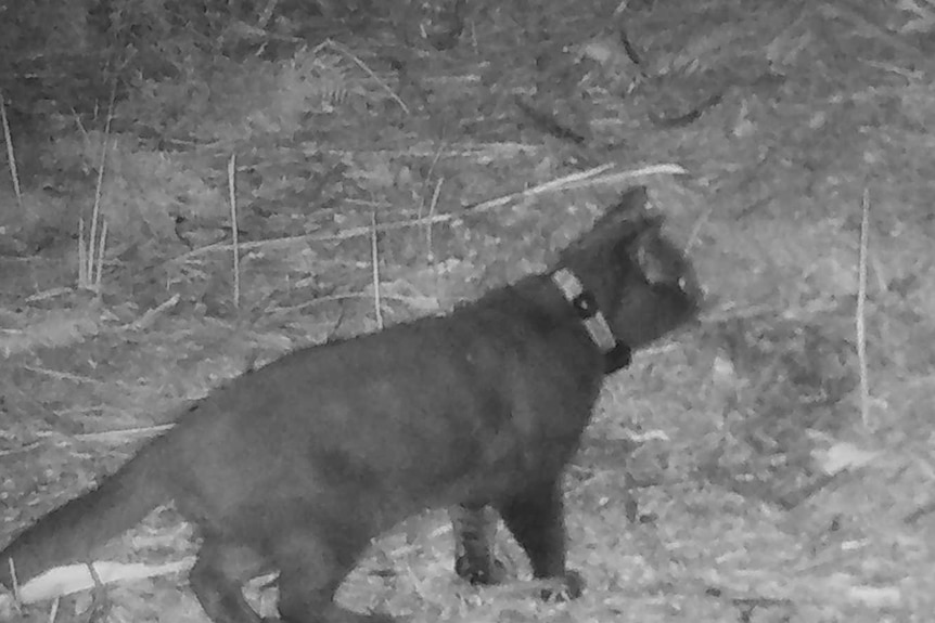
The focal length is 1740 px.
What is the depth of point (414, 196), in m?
1.677
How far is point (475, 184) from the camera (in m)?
1.676
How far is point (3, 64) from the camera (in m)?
1.777
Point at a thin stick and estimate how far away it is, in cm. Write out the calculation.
Location: (453, 217)
Opposite edges: (167, 260), (683, 169)
Size in the image = √((683 - 167)² + (260 - 169)²) = 524 px
Physical size ≈ 50.0 cm
Depth = focal length · physical size / size in the image = 1740 · 50.0 / 524 = 166.0 cm
